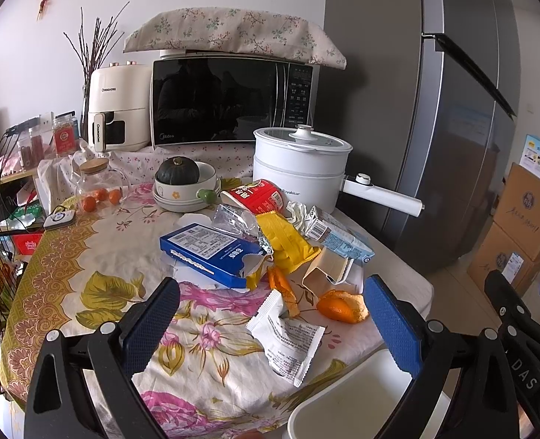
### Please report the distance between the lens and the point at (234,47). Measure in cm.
45.8 cm, roughly.

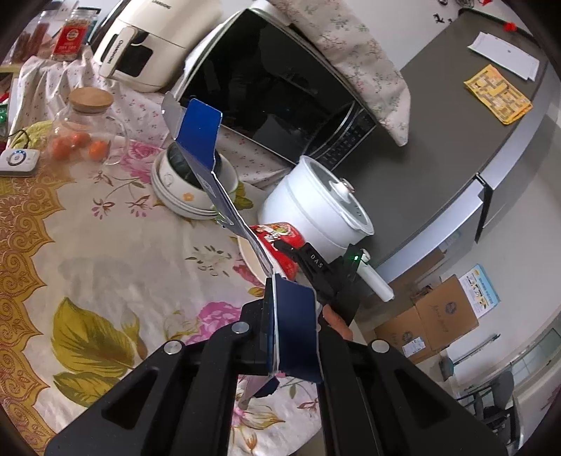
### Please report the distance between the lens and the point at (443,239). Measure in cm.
45.6 cm, roughly.

